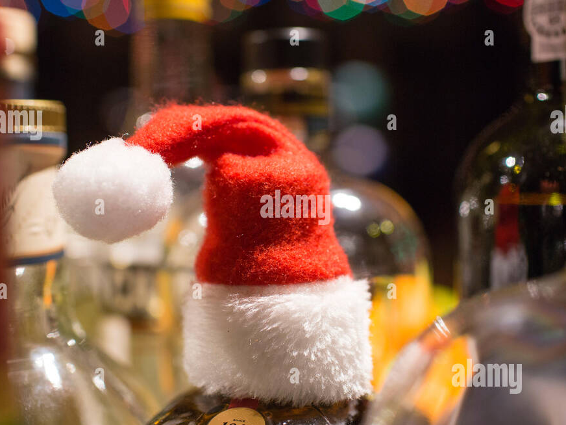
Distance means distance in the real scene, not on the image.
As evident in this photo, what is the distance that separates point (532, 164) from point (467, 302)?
0.48ft

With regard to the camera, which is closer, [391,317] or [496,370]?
[496,370]

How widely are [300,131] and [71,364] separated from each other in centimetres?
27

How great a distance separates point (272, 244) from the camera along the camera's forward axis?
33cm

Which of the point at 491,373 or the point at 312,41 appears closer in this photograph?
the point at 491,373

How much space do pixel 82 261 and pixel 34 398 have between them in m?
0.28

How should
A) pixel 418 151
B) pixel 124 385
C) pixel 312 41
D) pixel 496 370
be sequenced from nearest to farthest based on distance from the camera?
pixel 496 370, pixel 124 385, pixel 312 41, pixel 418 151

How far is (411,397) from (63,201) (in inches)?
7.0

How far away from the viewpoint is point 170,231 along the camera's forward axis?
0.63 metres

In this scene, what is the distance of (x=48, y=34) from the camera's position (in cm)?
128

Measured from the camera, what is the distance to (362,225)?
58 centimetres

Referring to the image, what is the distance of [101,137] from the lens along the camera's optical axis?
1.09ft

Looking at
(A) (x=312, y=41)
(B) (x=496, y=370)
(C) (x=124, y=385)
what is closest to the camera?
(B) (x=496, y=370)

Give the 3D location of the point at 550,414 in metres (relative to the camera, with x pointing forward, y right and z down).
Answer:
(0.30, 0.12, 0.09)

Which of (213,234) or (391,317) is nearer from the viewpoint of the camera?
(213,234)

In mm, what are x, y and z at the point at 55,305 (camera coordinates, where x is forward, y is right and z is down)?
(443, -145, 59)

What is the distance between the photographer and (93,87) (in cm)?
131

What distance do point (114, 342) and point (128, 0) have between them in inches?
31.1

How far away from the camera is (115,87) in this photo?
51.8 inches

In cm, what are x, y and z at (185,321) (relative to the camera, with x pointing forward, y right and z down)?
(37, -5, 6)

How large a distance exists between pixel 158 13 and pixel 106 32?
85 cm

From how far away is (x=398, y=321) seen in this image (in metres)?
0.57

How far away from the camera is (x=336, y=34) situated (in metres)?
1.41
